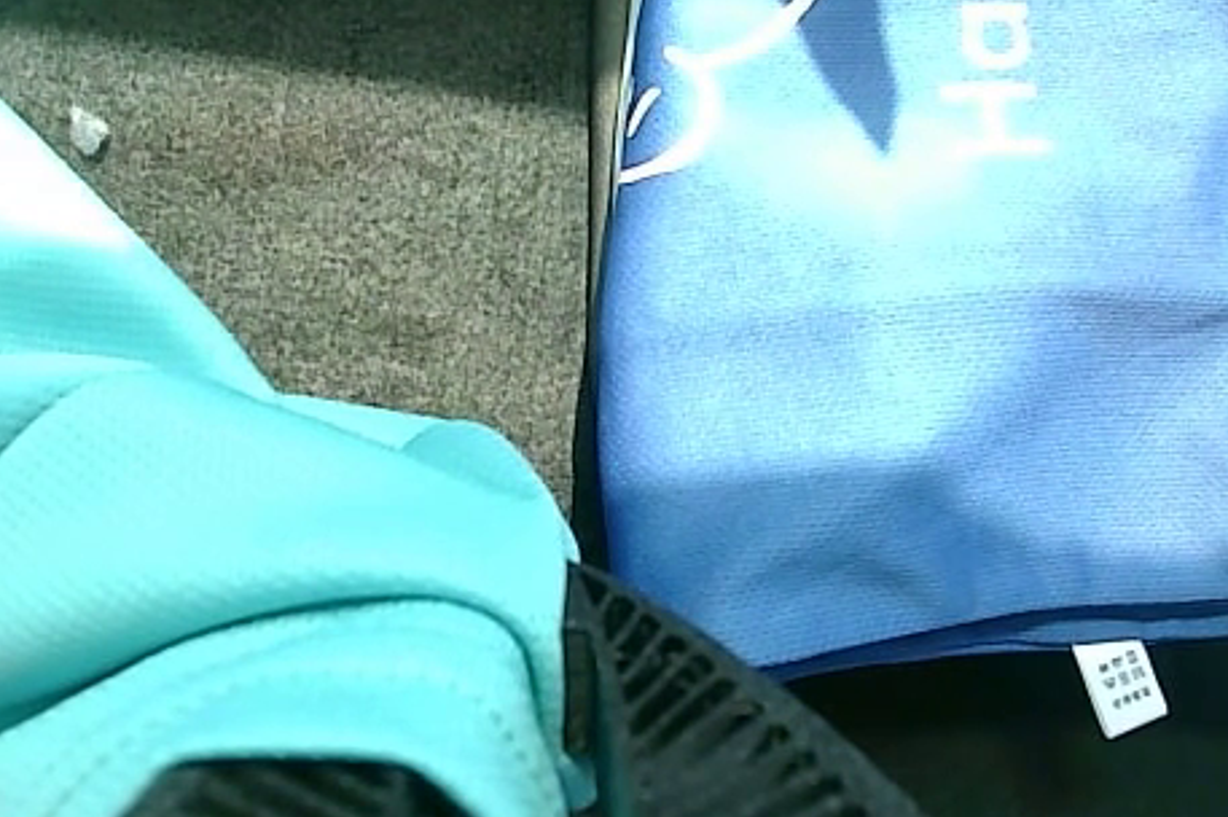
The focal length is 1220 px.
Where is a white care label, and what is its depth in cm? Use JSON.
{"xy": [1121, 689], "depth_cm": 24.4}
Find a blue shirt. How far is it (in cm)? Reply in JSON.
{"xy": [1027, 267], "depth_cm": 22.0}
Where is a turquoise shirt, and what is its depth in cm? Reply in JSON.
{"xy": [143, 563], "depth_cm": 11.9}
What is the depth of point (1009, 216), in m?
0.222
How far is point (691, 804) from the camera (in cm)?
9.5
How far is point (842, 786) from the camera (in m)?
0.096
